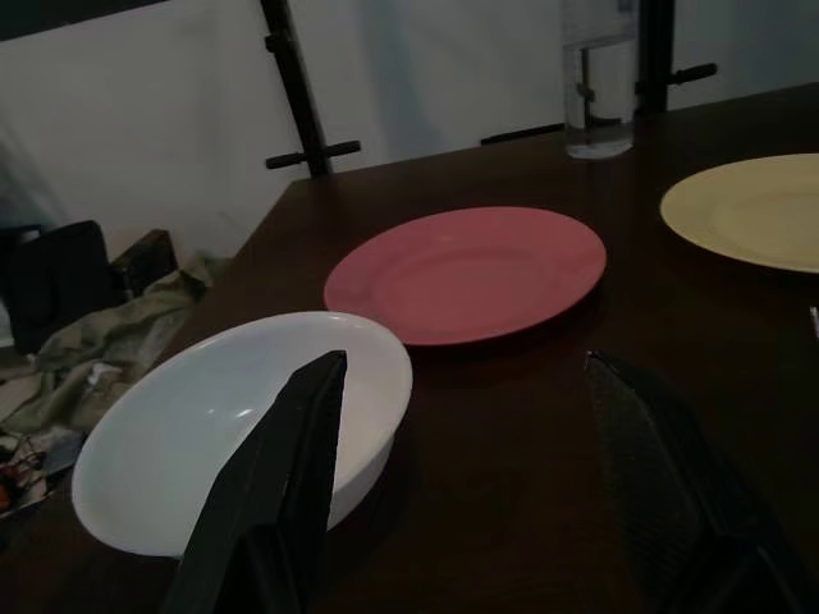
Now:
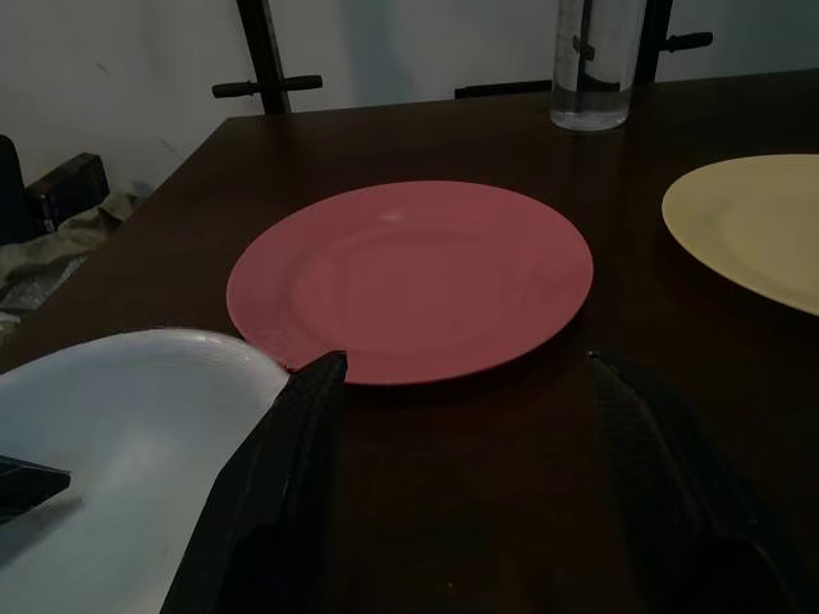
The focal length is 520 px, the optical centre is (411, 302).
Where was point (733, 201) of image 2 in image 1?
[721, 198]
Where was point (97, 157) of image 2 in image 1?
[166, 232]
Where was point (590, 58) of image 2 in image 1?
[592, 99]
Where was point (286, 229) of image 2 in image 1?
[360, 254]
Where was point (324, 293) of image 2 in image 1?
[397, 297]
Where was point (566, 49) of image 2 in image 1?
[572, 95]
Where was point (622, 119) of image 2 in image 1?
[629, 146]
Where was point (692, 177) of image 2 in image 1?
[686, 183]
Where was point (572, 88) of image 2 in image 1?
[581, 126]
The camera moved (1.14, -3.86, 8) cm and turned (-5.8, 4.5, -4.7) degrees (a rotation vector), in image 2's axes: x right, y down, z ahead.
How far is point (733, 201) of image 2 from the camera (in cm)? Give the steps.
Same point in image 1: (721, 198)
Lens distortion: small
With the camera's turn undone = (721, 198) rotated by (5.8, -4.5, 4.7) degrees = (684, 172)
Disparity in x = 684 − 733 = -49 px
Pixels from centre = 684 − 411 = 273 px
Depth = (focal length × move right − pixels from centre × move ahead) / disparity = (520 × 1.14 − 273 × 8) / (-49) = (592.8 − 2184) / (-49) = -1591.2 / (-49) = 32.5 cm
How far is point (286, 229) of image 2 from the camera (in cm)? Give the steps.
Same point in image 1: (360, 254)
Lens distortion: small
With the camera's turn undone = (360, 254) rotated by (5.8, -4.5, 4.7) degrees = (324, 194)
Disparity in x = 324 − 286 = 38 px
Pixels from centre = 324 − 411 = -87 px
Depth = (focal length × move right − pixels from centre × move ahead) / disparity = (520 × 1.14 − (-87) × 8) / 38 = (592.8 − (-696)) / 38 = 1288.8 / 38 = 33.9 cm
